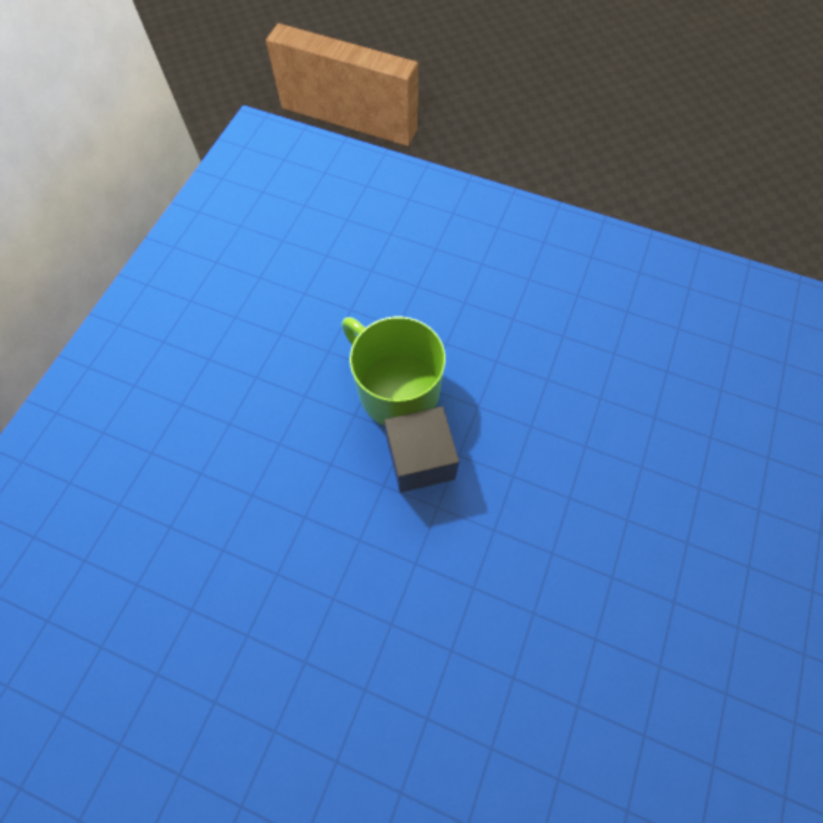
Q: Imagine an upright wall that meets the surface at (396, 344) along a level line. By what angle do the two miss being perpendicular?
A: 88°
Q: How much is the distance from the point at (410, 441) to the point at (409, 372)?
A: 10 centimeters
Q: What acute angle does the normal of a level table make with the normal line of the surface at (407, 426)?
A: 0°
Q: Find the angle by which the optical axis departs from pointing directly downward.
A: 23°
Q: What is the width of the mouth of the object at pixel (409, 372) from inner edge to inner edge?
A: 8 centimeters
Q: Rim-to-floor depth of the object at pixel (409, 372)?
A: 7 centimeters
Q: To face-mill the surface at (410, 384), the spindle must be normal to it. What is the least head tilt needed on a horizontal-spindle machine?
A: 90°
